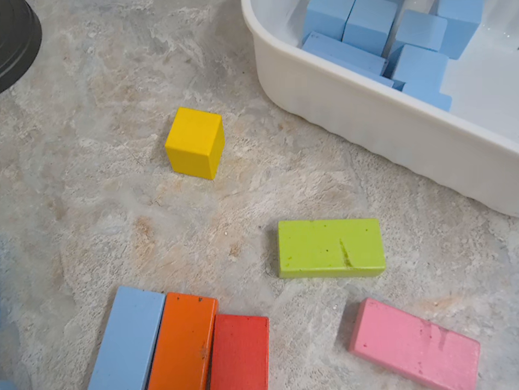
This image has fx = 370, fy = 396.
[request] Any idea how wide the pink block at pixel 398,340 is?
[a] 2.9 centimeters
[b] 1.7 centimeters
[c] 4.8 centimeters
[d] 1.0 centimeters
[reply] a
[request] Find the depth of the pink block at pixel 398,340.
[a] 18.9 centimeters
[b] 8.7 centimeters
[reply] a
